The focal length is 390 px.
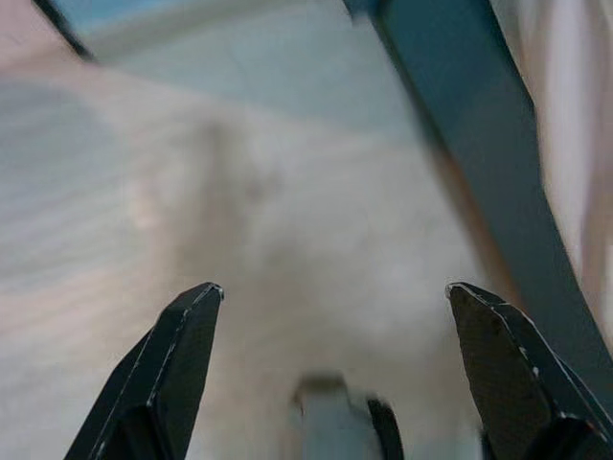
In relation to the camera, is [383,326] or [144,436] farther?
[383,326]

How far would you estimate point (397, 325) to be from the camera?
1.959 ft

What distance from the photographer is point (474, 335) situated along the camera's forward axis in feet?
0.318

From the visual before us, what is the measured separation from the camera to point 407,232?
0.641 m

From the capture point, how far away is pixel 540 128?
37.6 cm

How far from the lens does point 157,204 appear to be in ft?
2.089

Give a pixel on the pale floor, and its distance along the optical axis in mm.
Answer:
[239, 193], 644 mm

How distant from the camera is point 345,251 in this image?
0.627 metres

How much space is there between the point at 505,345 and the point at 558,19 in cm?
35.9

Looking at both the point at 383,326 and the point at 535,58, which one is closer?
the point at 535,58

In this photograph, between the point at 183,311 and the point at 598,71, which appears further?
the point at 598,71

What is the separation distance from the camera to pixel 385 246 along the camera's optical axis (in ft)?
2.074

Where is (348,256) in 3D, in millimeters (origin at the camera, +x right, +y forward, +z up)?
(61, 625, -44)

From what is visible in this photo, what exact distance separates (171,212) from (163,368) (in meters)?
0.594

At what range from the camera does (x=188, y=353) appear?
0.083 metres

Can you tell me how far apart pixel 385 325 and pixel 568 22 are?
43.1 cm

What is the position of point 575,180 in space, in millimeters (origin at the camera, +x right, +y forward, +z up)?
(249, 365, 45)

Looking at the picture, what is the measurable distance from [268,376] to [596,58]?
51.7 cm
